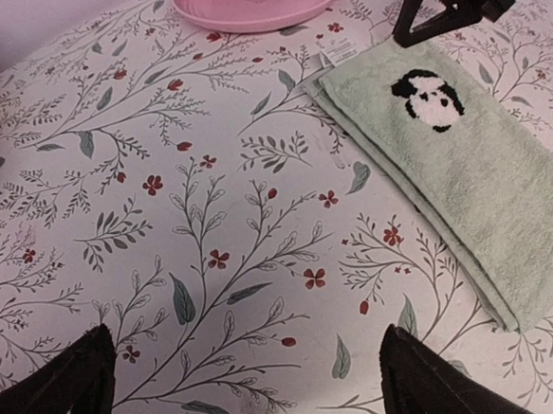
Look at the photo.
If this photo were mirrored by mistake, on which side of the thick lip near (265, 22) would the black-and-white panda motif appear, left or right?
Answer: Left.
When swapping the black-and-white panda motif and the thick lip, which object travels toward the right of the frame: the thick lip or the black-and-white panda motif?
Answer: The thick lip.
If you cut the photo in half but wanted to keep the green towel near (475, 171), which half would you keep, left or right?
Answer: Right.
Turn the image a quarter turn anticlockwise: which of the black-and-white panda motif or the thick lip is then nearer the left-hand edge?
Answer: The thick lip.
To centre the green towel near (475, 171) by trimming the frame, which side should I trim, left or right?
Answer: Left.
